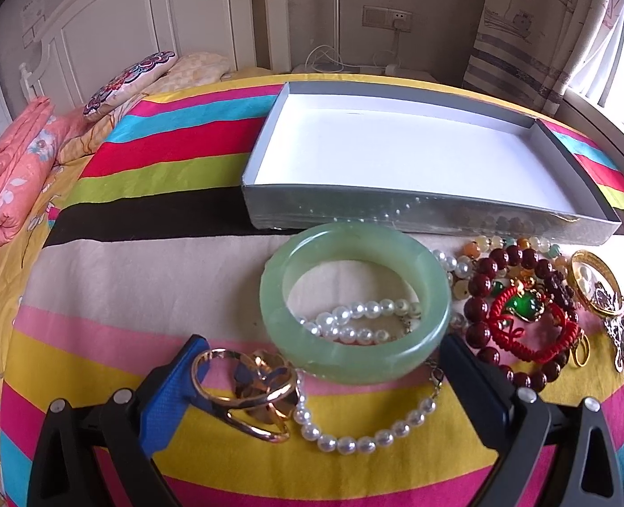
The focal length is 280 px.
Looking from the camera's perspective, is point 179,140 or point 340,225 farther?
point 179,140

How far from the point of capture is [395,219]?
14.8cm

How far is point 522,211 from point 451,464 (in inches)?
5.62

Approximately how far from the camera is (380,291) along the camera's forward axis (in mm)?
129

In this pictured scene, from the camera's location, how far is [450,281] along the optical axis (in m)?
0.126

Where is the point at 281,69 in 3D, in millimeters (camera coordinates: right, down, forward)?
(-119, -673, 839)

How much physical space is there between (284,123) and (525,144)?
10.40 inches

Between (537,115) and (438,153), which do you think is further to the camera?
(537,115)

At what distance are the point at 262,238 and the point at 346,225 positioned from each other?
0.049 metres

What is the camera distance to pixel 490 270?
113mm

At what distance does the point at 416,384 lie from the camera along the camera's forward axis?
10.1 centimetres

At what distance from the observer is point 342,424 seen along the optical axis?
0.094m

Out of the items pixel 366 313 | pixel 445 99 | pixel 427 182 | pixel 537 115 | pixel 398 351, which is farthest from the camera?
pixel 537 115

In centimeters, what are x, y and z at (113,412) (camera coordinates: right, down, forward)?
(-6.0, 4.7, 5.6)

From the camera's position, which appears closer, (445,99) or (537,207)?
(537,207)

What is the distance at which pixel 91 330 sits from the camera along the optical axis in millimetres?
118

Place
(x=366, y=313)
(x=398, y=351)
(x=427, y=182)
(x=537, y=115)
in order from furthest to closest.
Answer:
1. (x=537, y=115)
2. (x=427, y=182)
3. (x=366, y=313)
4. (x=398, y=351)

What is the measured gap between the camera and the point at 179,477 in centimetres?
7.7

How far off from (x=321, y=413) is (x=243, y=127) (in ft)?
0.789

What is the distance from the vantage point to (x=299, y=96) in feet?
0.809

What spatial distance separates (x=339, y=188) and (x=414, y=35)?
40.23 inches

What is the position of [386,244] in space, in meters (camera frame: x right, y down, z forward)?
(0.035, -0.004, 0.127)

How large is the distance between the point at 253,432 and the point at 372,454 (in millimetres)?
47
